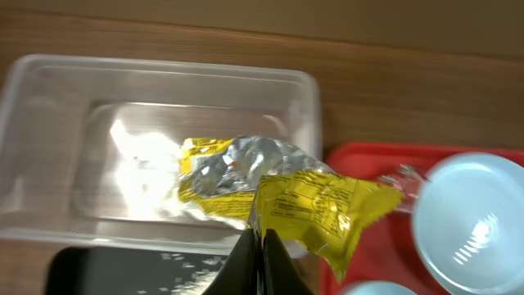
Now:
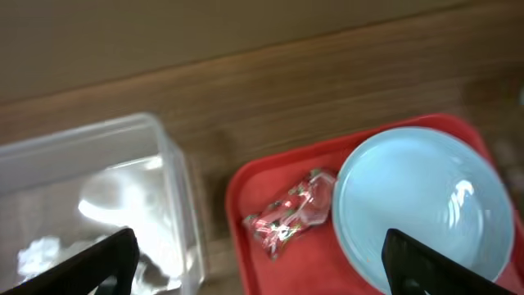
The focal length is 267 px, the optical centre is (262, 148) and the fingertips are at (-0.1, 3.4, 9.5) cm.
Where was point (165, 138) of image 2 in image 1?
[313, 100]
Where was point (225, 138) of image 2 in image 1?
[331, 115]
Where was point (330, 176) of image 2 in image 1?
[419, 176]
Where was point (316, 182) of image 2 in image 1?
[409, 177]
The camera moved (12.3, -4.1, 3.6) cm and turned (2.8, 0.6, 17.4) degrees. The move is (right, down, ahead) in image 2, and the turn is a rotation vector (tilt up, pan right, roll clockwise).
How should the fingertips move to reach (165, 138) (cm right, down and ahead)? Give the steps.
In image 1: (313, 100)
Lens distortion: small
With the camera's turn undone = (313, 100) rotated by (-2.8, -0.6, -17.4) degrees = (295, 101)
Parallax in x = 295 - 165 = 130 px
Pixels from centre = 295 - 262 = 33 px
Depth = (focal length * move right - pixels from centre * move ahead) / parallax = (267 * 12.3 - 33 * 3.6) / 130 = (3284.1 - 118.8) / 130 = 3165.3 / 130 = 24.3 cm
Right of the camera = (x - centre x) * depth / focal length = (165 - 262) * 24.3 / 267 = -8.8 cm
Down from the camera = (y - centre y) * depth / focal length = (138 - 148) * 24.3 / 267 = -0.9 cm
From the fingertips = (right, down, depth) - fingertips = (-8.8, -0.9, 24.3) - (-0.1, 3.4, 9.5) = (-8.7, -4.3, 14.8) cm
Between the fingers? no
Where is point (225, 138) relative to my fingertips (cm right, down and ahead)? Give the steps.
In image 1: (331, 115)
Lens distortion: small
With the camera's turn undone = (331, 115) rotated by (-2.8, -0.6, -17.4) degrees = (317, 110)
Parallax in x = 317 - 225 = 92 px
Pixels from centre = 317 - 262 = 55 px
Depth = (focal length * move right - pixels from centre * move ahead) / parallax = (267 * 12.3 - 55 * 3.6) / 92 = (3284.1 - 198) / 92 = 3086.1 / 92 = 33.5 cm
Right of the camera = (x - centre x) * depth / focal length = (225 - 262) * 33.5 / 267 = -4.6 cm
Down from the camera = (y - centre y) * depth / focal length = (138 - 148) * 33.5 / 267 = -1.3 cm
From the fingertips = (right, down, depth) - fingertips = (-4.6, -1.3, 33.5) - (-0.1, 3.4, 9.5) = (-4.5, -4.7, 24.0) cm
Between the fingers? no
